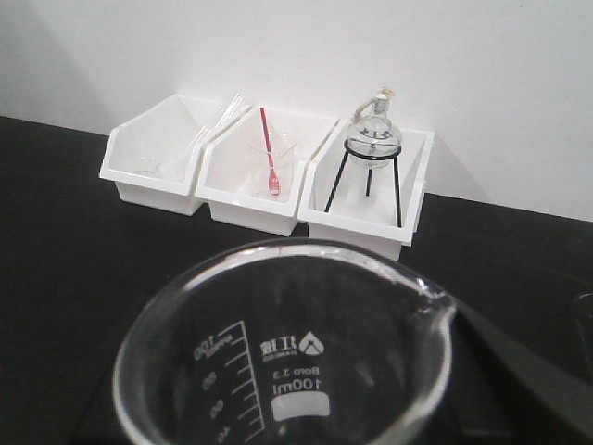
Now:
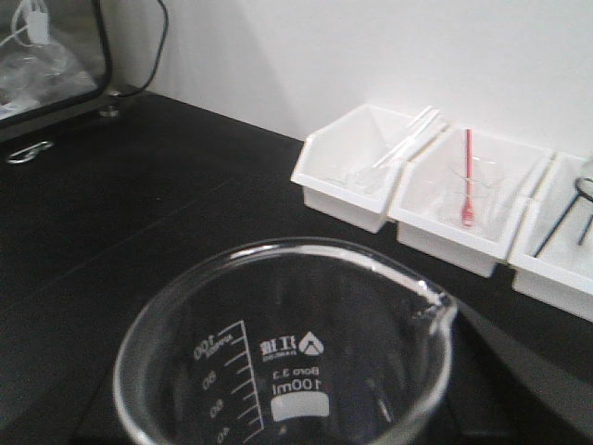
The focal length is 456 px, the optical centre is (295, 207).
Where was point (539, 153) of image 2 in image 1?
[327, 122]
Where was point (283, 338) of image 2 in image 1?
moved
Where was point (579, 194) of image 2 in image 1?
[348, 152]
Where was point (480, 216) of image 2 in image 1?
[285, 184]
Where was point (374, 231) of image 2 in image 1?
[190, 213]
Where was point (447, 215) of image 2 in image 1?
[258, 189]
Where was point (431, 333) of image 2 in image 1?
on the gripper
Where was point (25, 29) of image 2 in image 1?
out of view
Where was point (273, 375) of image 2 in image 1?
moved
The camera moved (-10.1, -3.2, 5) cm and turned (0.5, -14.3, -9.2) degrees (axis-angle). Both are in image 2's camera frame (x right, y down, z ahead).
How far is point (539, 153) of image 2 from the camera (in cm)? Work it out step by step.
In image 1: (327, 122)
Lens distortion: small
With the camera's turn undone = (327, 122) rotated by (-0.5, 14.3, 9.2) degrees = (459, 138)
Disparity in x = 459 - 539 = -80 px
Pixels from centre = 459 - 295 = 164 px
Depth = (focal length * move right - pixels from centre * move ahead) / disparity = (456 * (-10.1) - 164 * 5) / (-80) = (-4605.6 - 820) / (-80) = -5425.6 / (-80) = 67.8 cm
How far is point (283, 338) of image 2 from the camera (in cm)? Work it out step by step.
In image 1: it moved, so can't triangulate
Depth by eye ~ 12.3 cm
